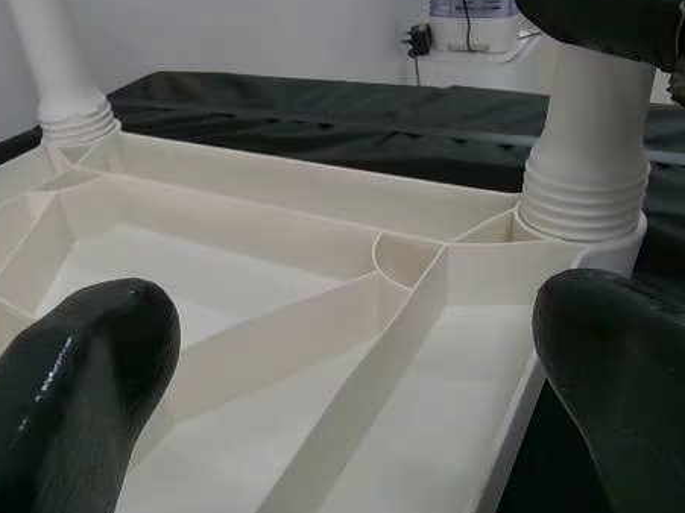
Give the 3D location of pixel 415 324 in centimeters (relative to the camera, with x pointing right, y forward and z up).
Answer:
(2.7, 23.7, -2.5)

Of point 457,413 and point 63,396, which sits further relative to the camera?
point 457,413

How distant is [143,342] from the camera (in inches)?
3.50

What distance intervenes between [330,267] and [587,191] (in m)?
0.118

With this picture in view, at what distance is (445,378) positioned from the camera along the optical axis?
0.226 metres

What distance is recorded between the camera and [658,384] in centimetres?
7.4

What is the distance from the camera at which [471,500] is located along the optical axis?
0.588ft

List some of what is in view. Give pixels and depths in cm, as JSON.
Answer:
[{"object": "ribs", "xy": [313, 334], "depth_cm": 24.2}]

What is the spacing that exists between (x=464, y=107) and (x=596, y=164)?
0.283 m

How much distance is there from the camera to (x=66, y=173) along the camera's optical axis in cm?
38.3

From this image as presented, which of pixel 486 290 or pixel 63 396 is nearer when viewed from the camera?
pixel 63 396

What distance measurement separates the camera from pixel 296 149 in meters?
0.481

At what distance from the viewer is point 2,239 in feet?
1.118

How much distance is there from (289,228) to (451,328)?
0.322 ft

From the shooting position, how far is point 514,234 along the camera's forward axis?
0.294 meters

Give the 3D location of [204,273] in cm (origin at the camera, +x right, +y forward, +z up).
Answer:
(-7.2, 31.7, -0.9)

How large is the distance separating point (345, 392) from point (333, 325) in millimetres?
54

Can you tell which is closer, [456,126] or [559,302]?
[559,302]
